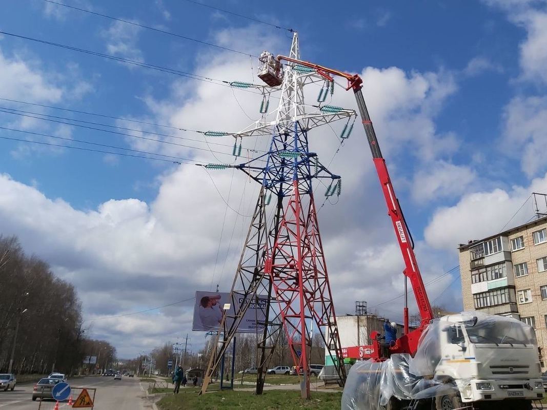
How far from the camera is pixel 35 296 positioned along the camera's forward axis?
216ft

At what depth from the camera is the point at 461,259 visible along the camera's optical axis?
48.3m

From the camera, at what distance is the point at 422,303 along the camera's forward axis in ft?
49.4

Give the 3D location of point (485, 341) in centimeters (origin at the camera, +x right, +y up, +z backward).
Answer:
(536, -344, -1069)

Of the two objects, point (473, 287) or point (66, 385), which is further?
point (473, 287)

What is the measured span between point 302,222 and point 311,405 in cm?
927

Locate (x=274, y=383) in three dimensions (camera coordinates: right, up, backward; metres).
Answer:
(0.06, -17.04, -40.95)

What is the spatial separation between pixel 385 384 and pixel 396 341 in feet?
9.14

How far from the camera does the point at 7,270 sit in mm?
56575

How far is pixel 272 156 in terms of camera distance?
25.4 m

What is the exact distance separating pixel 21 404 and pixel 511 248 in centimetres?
4249

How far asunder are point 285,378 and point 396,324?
3682 centimetres

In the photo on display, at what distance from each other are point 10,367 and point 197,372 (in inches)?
844

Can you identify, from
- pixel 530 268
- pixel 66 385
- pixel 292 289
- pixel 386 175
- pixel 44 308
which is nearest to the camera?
pixel 66 385

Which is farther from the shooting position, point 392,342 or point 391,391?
point 392,342

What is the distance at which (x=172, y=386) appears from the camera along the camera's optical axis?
4544 cm

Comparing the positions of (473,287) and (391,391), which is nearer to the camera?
(391,391)

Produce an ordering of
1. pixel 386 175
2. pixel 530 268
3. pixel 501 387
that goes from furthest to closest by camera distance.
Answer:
pixel 530 268 → pixel 386 175 → pixel 501 387

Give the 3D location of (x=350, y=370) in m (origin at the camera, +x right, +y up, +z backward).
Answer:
(2.54, -5.43, -13.96)

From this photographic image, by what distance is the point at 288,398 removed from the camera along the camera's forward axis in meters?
19.5

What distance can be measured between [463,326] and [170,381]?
2163 inches

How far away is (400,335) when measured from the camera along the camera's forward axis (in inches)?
702

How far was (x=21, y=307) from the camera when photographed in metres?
62.3
